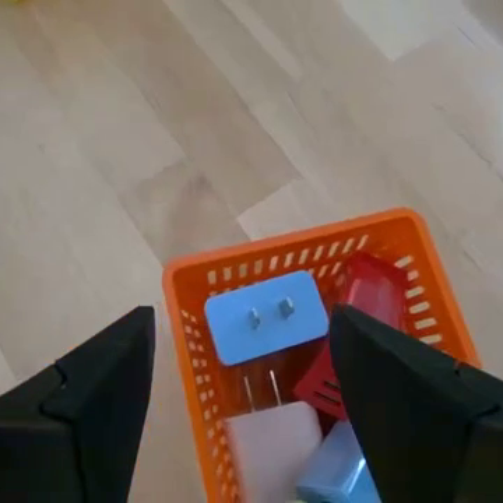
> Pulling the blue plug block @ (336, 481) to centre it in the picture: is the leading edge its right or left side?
left
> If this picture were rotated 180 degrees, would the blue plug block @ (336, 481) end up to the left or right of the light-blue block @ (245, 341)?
left
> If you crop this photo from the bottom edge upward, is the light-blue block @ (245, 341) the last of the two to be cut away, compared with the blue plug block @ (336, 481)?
yes
